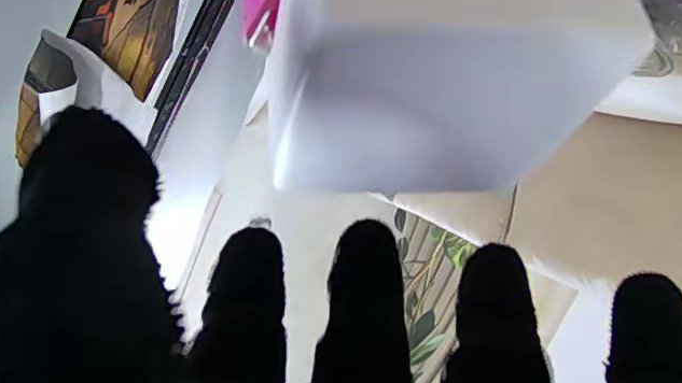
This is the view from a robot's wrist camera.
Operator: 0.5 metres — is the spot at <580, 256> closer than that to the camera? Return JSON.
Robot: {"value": false}
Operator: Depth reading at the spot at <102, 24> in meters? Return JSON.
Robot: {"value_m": 2.456}
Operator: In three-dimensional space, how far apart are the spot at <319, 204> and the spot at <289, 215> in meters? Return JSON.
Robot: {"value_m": 0.082}
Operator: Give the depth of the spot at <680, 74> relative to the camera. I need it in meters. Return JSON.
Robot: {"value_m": 0.633}
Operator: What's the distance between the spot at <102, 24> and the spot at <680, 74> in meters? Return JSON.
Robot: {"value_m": 2.351}
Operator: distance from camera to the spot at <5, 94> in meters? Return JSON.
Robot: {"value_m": 2.580}
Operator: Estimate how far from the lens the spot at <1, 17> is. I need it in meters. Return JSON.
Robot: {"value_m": 2.459}
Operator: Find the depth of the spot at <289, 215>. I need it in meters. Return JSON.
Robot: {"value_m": 1.128}
